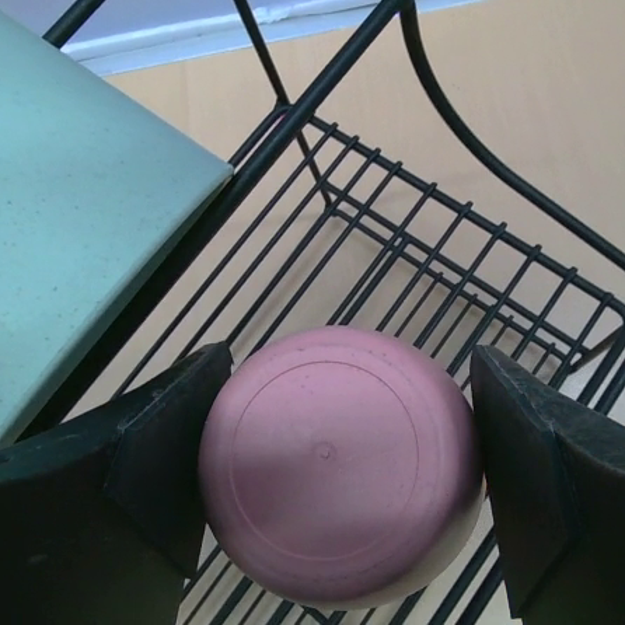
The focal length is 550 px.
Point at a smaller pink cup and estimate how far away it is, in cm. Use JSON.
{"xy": [339, 464], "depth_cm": 10.8}
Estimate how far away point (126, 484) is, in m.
0.082
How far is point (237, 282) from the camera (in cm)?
35.2
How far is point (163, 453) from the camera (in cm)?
9.7
